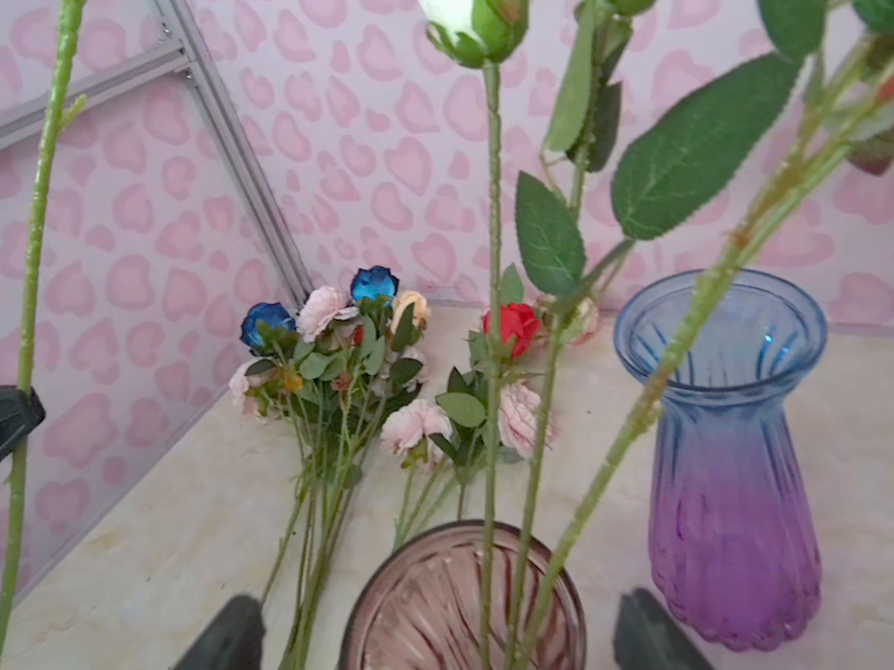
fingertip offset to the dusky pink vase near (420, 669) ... Left by 0.4 centimeters, down by 16.2 centimeters and forward by 9.5 centimeters
